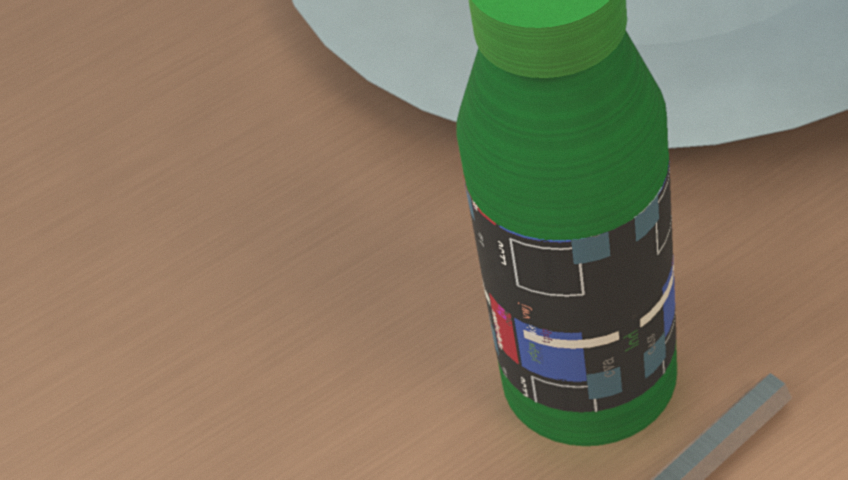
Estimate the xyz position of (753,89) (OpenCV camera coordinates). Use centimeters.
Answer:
(8.9, -4.1, 45.2)

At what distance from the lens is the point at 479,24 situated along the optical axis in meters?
0.316

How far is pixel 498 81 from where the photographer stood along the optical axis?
1.066ft

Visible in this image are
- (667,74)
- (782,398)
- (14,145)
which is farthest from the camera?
(14,145)

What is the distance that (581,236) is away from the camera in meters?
0.342

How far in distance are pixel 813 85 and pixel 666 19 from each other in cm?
5.5

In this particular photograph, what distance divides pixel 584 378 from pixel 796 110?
0.110m

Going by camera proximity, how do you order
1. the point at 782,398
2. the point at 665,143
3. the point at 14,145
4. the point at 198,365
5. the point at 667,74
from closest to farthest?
the point at 665,143
the point at 782,398
the point at 198,365
the point at 667,74
the point at 14,145

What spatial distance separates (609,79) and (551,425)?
0.353ft

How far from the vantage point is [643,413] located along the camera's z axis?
0.398 m

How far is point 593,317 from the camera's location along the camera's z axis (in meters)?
0.363

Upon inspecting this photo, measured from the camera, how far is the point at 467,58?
0.477 metres

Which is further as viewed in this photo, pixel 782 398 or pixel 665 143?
pixel 782 398

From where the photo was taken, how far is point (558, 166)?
32.9cm

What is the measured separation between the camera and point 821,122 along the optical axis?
45.8 centimetres

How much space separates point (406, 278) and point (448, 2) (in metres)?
0.099

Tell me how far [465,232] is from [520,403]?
0.212ft

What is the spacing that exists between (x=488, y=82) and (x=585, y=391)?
9.0 cm

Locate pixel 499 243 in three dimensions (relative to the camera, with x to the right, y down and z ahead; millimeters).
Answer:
(16, 1, 353)

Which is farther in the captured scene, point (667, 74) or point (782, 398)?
point (667, 74)

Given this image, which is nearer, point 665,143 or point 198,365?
point 665,143

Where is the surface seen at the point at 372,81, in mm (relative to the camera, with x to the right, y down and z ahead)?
(-15, -45, 471)

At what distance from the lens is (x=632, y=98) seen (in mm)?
329
